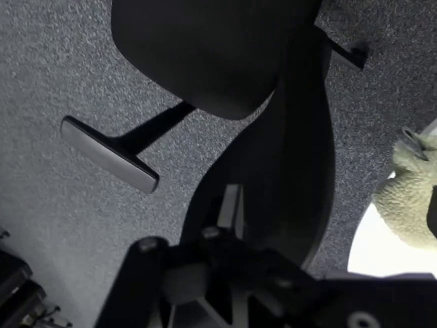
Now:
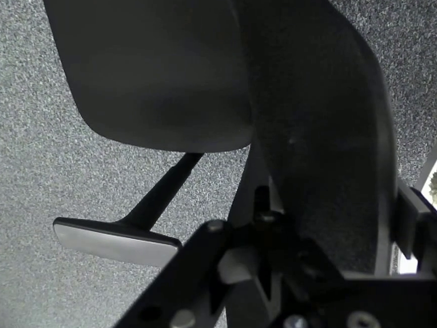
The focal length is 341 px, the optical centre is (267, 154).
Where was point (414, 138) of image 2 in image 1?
hidden
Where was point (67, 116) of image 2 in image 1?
[107, 54]
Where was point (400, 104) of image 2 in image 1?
[407, 115]
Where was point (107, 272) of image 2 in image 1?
[112, 200]
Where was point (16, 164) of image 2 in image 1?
[53, 85]
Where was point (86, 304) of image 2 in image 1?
[88, 224]
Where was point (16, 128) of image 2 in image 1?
[59, 53]
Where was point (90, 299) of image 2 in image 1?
[92, 220]
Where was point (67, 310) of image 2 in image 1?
[70, 224]
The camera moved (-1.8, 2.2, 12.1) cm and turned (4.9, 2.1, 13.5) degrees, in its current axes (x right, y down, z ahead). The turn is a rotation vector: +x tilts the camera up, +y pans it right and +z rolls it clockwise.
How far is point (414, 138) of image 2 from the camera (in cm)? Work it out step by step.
Same point in image 1: hidden, so can't triangulate
Estimated depth: about 116.3 cm
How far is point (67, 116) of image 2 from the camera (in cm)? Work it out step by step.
Same point in image 1: (107, 54)
Lens distortion: small
With the camera's turn undone = (107, 54) rotated by (-4.9, -2.1, -13.5) degrees = (79, 124)
Disparity in x = 79 - 67 = 12 px
Pixels from centre = 79 - 267 = -188 px
Depth = (focal length * move right - pixels from centre * move ahead) / disparity = (341 * (-1.8) - (-188) * 12.1) / 12 = (-613.8 - (-2274.8)) / 12 = 1661 / 12 = 138.4 cm
